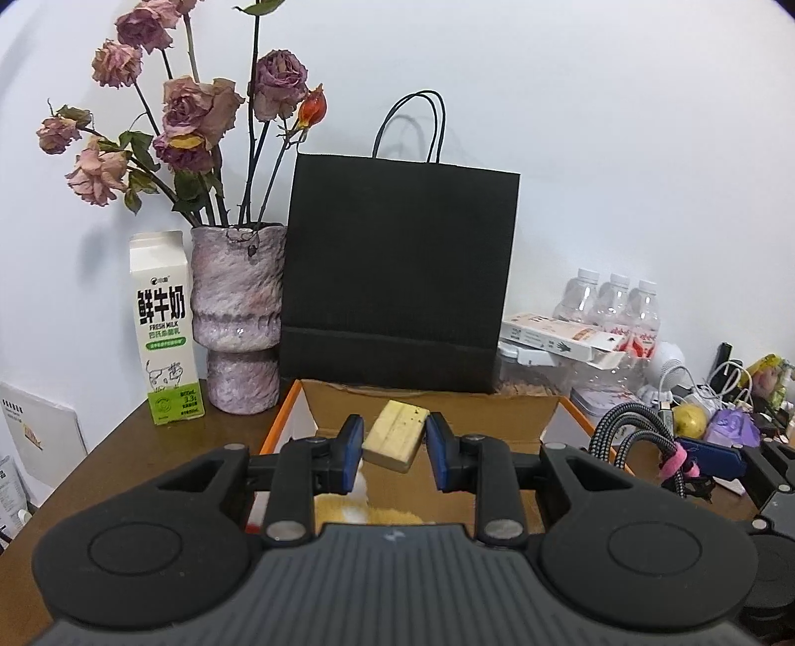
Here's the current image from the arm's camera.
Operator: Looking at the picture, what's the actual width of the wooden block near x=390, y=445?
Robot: I'd estimate 2.1 cm.
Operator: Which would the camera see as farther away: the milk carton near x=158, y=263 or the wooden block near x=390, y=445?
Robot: My answer is the milk carton.
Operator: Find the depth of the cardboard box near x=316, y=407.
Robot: 42.5 cm or so.
